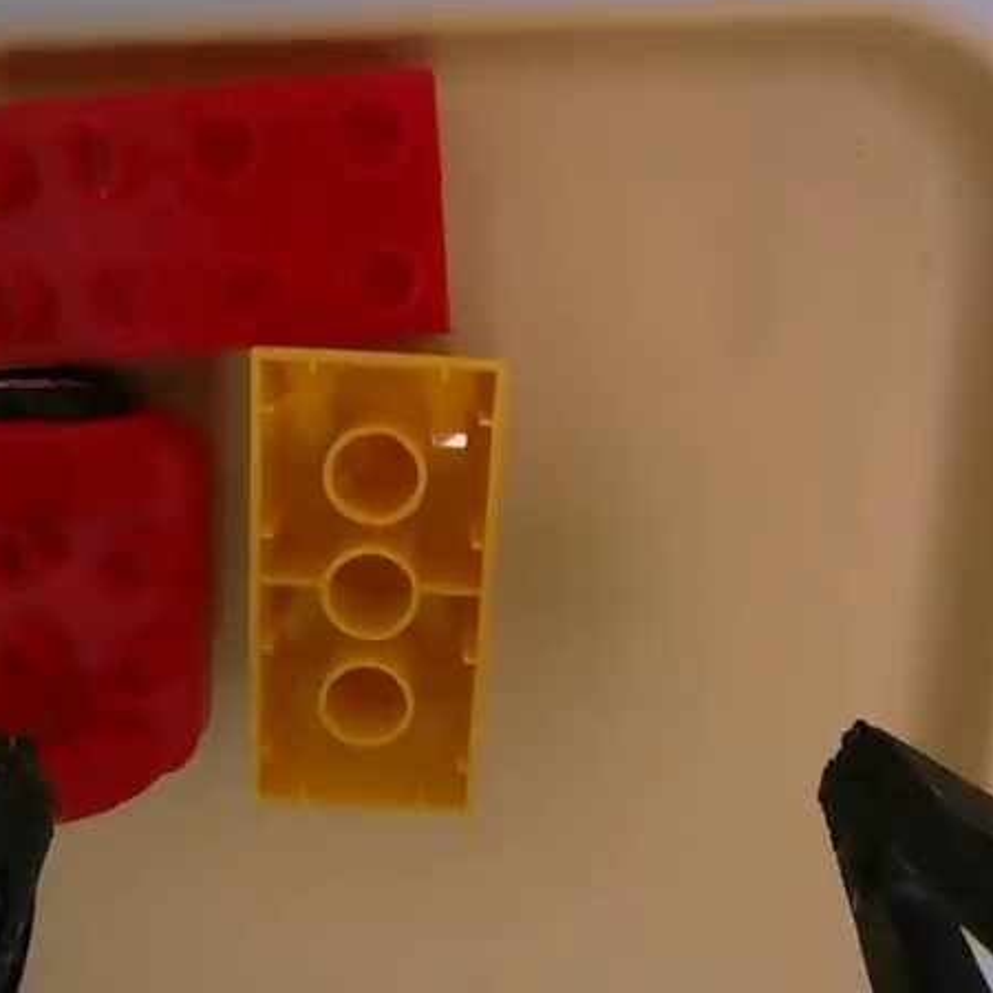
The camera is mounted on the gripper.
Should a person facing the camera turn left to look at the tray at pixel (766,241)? Yes
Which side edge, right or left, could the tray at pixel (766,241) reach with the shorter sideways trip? Right
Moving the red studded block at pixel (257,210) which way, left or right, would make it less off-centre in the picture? Right
